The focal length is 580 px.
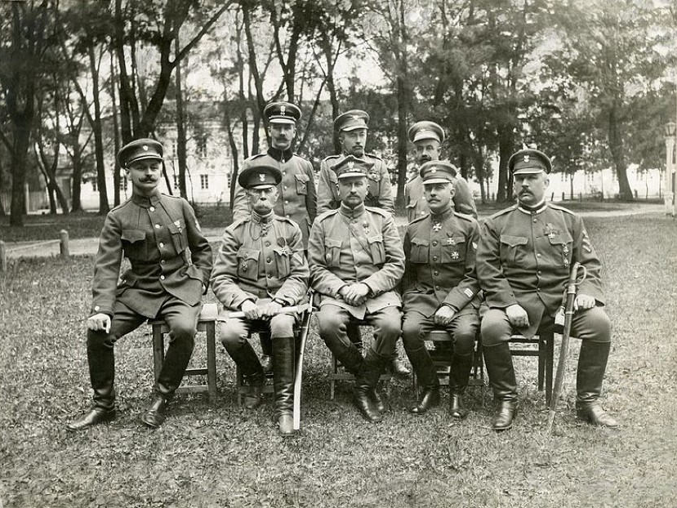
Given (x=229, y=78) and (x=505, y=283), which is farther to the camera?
(x=229, y=78)

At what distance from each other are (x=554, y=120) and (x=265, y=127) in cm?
324

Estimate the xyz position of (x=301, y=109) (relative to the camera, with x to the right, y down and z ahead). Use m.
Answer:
(-0.41, -1.62, 6.54)

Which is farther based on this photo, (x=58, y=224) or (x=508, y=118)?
(x=58, y=224)

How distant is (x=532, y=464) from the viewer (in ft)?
10.0

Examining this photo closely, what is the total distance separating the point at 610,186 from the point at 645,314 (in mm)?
1209

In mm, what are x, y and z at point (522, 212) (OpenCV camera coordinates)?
(1208, -271, 3814)

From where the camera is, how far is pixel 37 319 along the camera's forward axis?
563cm

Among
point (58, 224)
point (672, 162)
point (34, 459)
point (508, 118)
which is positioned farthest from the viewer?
point (58, 224)

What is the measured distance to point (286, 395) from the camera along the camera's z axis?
3.57 meters

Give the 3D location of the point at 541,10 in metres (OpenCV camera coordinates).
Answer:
(1.38, -1.65, 3.93)

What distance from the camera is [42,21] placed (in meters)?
3.73

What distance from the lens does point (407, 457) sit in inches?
124

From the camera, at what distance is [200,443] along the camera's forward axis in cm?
332

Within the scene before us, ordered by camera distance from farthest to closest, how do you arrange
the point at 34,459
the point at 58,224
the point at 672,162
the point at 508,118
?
the point at 58,224 → the point at 508,118 → the point at 672,162 → the point at 34,459

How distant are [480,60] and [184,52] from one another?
261 centimetres

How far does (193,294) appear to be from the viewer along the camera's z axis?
3.90 m

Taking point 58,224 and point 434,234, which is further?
point 58,224

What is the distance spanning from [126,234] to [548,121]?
3.31m

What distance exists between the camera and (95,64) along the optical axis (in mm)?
4593

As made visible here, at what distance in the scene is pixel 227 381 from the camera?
436 cm

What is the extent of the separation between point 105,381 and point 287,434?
1200 millimetres

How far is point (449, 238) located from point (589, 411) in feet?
4.50
